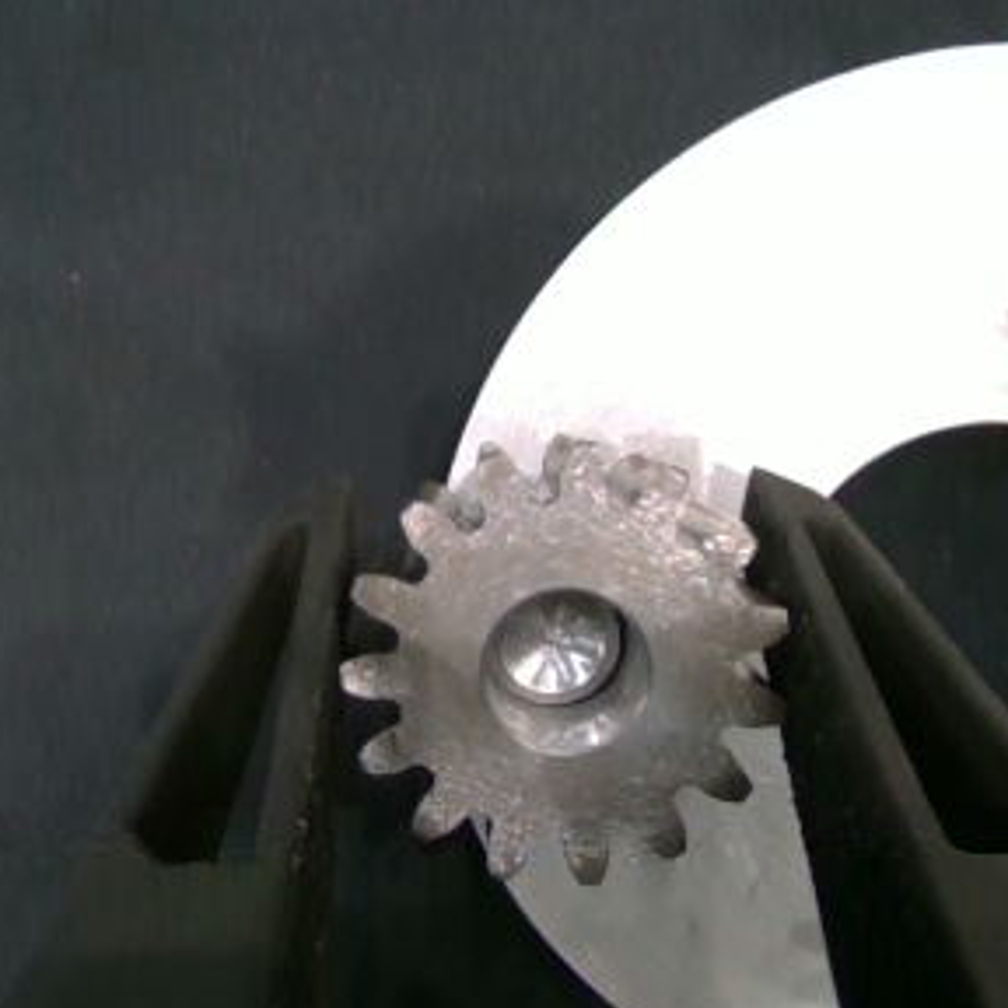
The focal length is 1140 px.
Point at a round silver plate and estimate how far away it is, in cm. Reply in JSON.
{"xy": [824, 299], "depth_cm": 14.2}
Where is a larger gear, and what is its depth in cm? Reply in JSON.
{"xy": [582, 628], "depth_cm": 10.9}
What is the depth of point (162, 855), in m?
0.081
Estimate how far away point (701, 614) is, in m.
0.101
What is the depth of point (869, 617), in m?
0.099
